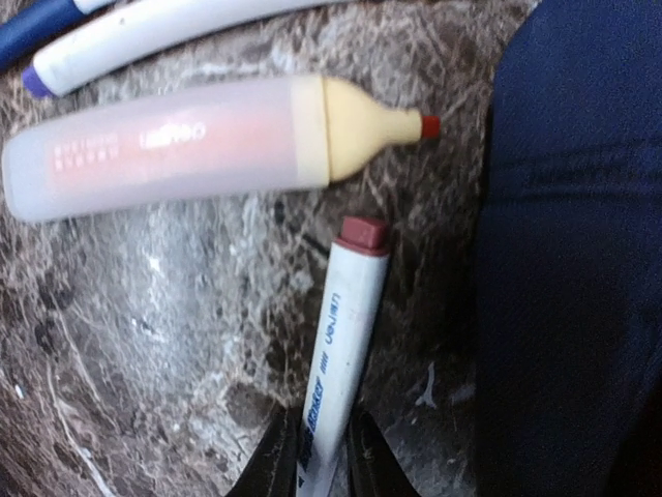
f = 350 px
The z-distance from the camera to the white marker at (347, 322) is 72 mm.
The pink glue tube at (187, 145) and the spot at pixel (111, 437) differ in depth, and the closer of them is the pink glue tube at (187, 145).
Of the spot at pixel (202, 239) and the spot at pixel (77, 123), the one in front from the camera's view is the spot at pixel (77, 123).
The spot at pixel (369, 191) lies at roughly 81 mm from the camera.
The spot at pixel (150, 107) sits 61 mm from the camera.
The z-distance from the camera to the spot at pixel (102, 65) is 62 mm.
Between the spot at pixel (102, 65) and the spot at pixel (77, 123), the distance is 15 mm.
